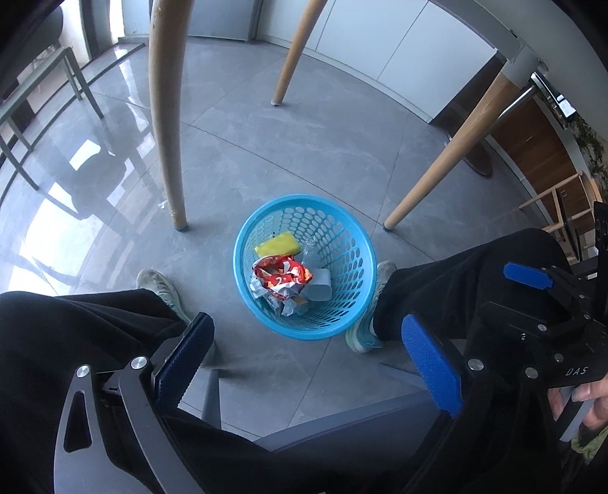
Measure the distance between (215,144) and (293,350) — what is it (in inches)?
28.10

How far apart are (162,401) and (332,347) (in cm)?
61.3

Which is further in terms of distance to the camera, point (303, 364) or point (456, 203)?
point (456, 203)

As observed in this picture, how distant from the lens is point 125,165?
0.614m

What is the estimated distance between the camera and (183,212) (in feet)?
1.762

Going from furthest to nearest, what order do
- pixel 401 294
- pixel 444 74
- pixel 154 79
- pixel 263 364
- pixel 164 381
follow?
pixel 444 74 → pixel 263 364 → pixel 401 294 → pixel 154 79 → pixel 164 381

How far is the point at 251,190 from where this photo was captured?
2.305 ft

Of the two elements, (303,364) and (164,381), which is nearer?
(164,381)

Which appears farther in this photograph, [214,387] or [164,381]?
[214,387]

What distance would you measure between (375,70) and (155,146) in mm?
1172

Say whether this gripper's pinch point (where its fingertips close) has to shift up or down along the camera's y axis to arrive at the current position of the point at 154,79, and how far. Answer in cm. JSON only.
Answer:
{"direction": "up", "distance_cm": 24.8}

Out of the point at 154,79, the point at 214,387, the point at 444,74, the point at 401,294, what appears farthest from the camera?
the point at 444,74

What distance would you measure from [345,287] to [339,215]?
0.163 m

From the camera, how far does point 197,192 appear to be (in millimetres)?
656

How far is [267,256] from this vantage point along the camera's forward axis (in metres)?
0.487

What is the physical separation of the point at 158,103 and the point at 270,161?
545mm

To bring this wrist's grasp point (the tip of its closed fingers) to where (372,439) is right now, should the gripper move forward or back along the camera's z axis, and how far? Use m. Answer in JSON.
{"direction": "forward", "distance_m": 0.042}

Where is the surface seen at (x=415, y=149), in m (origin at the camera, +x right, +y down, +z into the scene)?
(0.540, -0.500, 0.992)

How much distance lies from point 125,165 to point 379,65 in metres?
1.311

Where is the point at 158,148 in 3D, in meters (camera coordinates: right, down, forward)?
(-0.244, -0.170, 0.304)

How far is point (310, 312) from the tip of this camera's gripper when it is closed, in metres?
0.454

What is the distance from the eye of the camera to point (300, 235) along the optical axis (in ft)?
1.903

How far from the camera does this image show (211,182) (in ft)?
2.220

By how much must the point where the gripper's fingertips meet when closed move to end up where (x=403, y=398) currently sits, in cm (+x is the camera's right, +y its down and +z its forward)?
(11.2, 13.3, 8.1)

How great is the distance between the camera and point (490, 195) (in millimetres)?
1114

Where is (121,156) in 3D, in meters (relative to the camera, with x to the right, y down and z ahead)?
(-0.687, -0.350, 0.618)

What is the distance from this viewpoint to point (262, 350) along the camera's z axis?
0.571 metres
